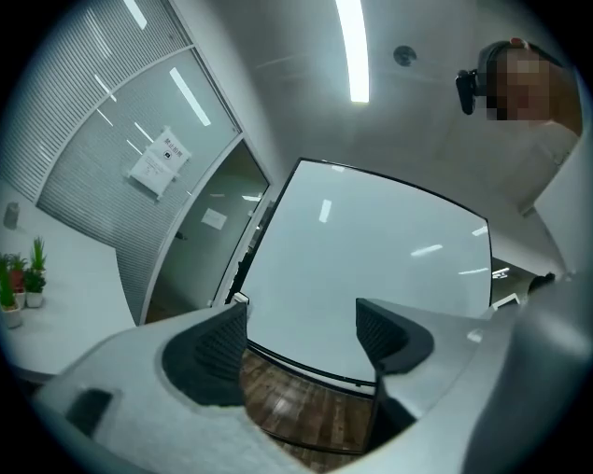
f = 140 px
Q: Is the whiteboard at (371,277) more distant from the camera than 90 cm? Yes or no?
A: no
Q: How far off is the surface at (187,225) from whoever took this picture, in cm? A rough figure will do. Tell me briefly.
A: Somewhere near 136 cm.
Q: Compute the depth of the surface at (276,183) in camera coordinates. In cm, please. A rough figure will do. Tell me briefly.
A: About 225 cm.
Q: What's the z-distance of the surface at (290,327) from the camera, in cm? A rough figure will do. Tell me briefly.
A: 44 cm, roughly.
